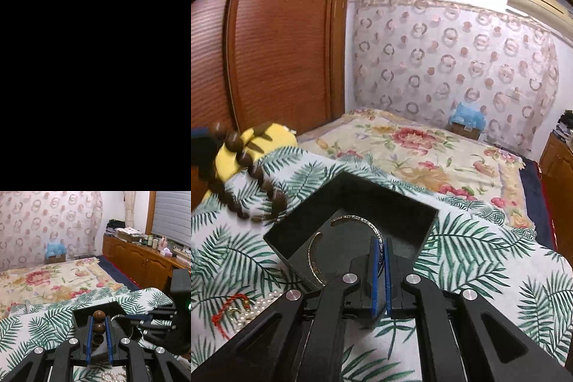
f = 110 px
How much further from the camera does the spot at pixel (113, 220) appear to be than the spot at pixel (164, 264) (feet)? 2.4ft
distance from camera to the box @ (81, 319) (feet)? 0.9ft
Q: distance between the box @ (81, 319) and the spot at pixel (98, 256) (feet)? 4.6ft
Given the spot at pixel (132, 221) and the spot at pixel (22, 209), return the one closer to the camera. the spot at pixel (22, 209)
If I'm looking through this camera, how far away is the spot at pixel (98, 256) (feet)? 5.3ft
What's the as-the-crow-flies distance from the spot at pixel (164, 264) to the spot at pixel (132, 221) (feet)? 3.9ft
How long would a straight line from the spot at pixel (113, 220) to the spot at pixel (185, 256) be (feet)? 4.7ft
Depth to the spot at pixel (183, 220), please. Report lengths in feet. 3.5ft
